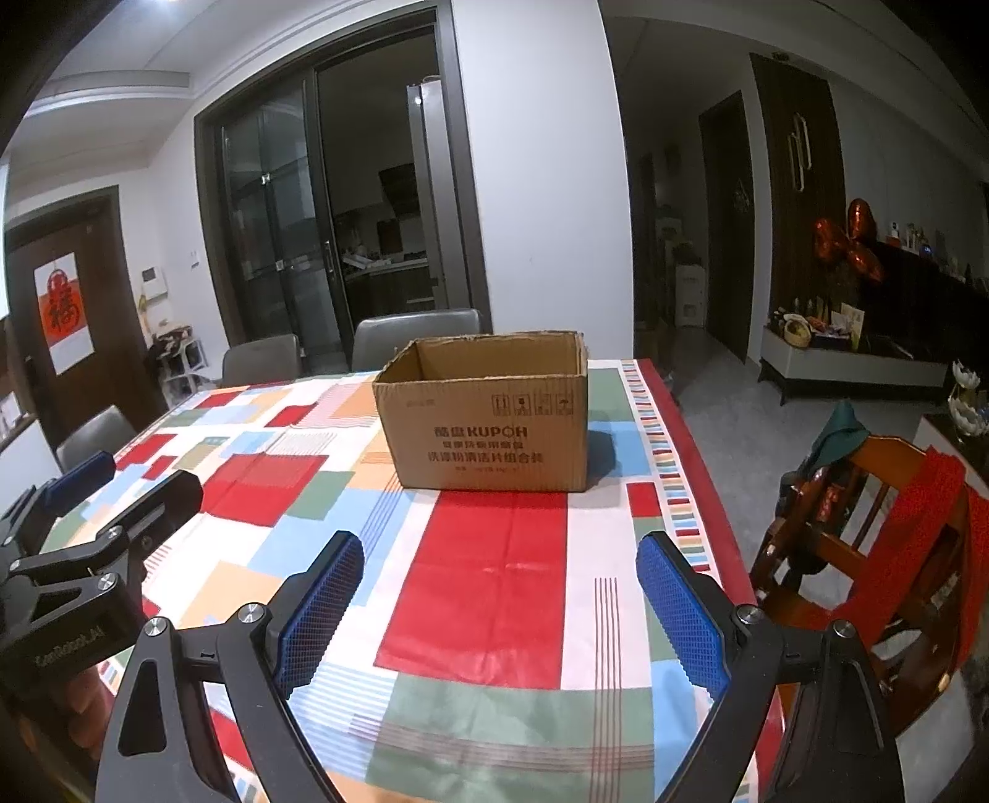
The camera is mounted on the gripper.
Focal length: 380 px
<question>narrower than 0.17 m, the cardboard box? (Y/N)</question>
<answer>N</answer>
<question>Depth of the cardboard box from the viewer?</question>
<answer>0.399 m</answer>
